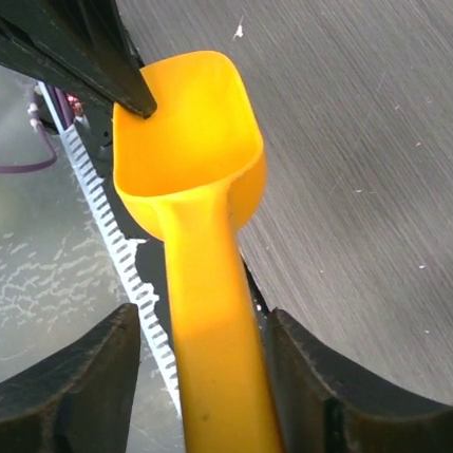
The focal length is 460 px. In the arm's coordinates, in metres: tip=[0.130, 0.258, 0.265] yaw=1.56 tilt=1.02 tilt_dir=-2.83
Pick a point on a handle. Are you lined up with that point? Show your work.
Handle: pixel (218, 348)
Where the gripper would land if lowered straight down: (201, 314)
Offset right in the image ≈ 0.016 m
Offset up in the image ≈ -0.008 m
Image right, in the arm's axes = (cos(yaw), sin(yaw)) = (cos(1.56), sin(1.56)) = (0.011, 1.000)
Image up, in the arm's axes = (-sin(yaw), cos(yaw)) = (-1.000, 0.011)
Move = offset right * image right + offset up * image up = 0.016 * (0.011, 1.000) + (-0.008) * (-1.000, 0.011) = (0.008, 0.016) m
New position = tip + move = (0.130, 0.258) + (0.008, 0.016) = (0.138, 0.274) m
Length of the move = sqrt(0.008^2 + 0.016^2) = 0.018 m
Lined up (within 0.02 m)? 0.018 < 0.02, so yes
